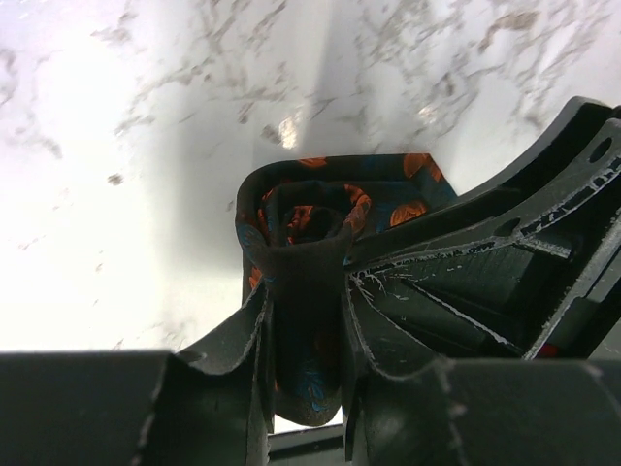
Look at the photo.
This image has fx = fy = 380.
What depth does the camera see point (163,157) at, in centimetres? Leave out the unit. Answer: 17.3
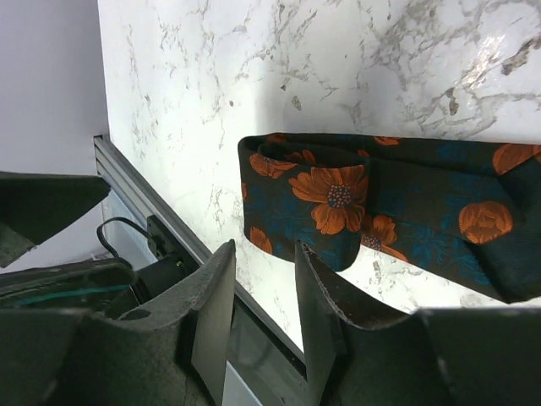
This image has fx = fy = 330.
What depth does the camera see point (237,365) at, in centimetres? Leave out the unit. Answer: 42.7
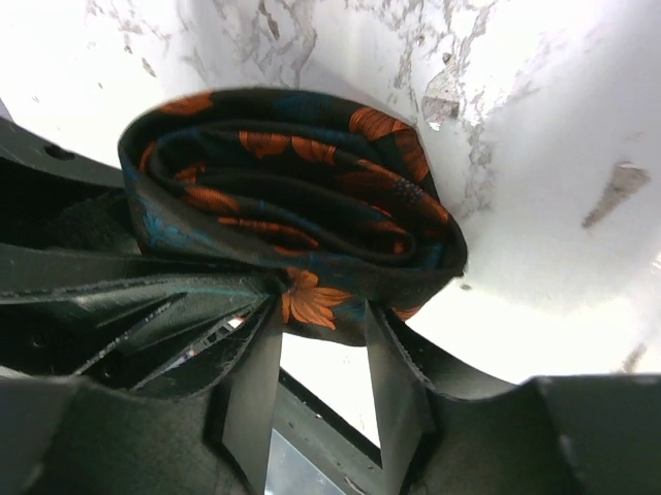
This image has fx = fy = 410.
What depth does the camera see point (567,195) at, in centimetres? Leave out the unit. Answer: 10.6
